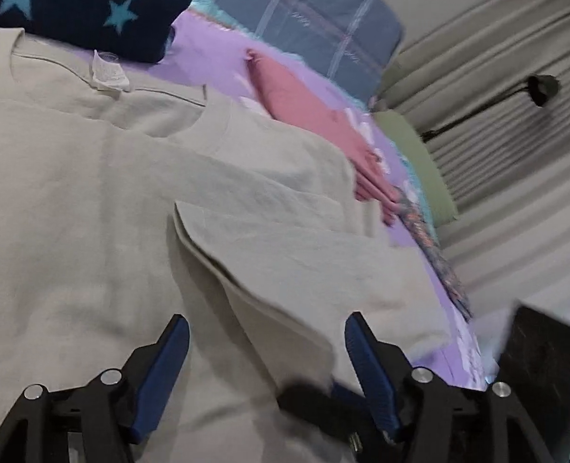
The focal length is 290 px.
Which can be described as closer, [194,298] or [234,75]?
[194,298]

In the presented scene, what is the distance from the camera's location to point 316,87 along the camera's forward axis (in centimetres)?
55.4

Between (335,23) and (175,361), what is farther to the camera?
(335,23)

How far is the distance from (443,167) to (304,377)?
127.7 cm

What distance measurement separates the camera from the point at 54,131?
10.2 cm

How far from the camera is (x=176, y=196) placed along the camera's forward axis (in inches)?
5.50

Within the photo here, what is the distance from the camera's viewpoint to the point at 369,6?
0.843 meters

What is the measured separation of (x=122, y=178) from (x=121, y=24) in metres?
0.131

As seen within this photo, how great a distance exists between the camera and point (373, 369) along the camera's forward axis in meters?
0.083

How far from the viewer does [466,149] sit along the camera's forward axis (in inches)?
41.88

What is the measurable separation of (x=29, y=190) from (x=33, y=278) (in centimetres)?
3.8

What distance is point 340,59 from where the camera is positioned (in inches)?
35.35

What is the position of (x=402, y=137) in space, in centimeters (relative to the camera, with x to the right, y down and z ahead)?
(48.9, -39.1, 110.4)

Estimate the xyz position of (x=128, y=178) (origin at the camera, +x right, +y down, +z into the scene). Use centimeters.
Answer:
(-7.4, -2.6, 12.4)

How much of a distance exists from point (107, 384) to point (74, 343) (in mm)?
29

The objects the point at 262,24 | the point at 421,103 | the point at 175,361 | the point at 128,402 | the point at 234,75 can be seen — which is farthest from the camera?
the point at 421,103

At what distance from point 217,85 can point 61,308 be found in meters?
0.237

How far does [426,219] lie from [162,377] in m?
0.922

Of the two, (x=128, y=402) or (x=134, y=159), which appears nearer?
(x=128, y=402)

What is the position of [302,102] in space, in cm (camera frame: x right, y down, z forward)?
(2.3, -15.7, 33.1)

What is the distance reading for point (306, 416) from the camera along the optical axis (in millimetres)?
107

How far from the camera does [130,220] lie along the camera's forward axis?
117mm

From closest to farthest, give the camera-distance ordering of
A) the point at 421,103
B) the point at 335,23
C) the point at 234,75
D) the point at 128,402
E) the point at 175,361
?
1. the point at 128,402
2. the point at 175,361
3. the point at 234,75
4. the point at 335,23
5. the point at 421,103
